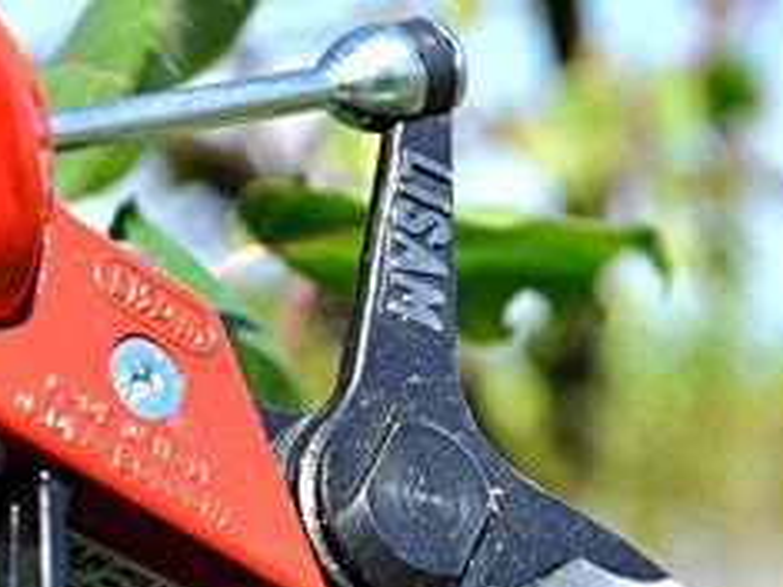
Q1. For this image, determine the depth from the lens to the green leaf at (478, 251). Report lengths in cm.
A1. 77.3 cm from the camera.

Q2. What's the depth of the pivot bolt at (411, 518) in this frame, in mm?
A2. Close to 549 mm.

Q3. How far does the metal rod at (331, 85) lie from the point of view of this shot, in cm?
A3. Around 55.7 cm.

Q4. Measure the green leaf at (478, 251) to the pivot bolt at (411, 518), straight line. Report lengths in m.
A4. Looks like 0.230 m.

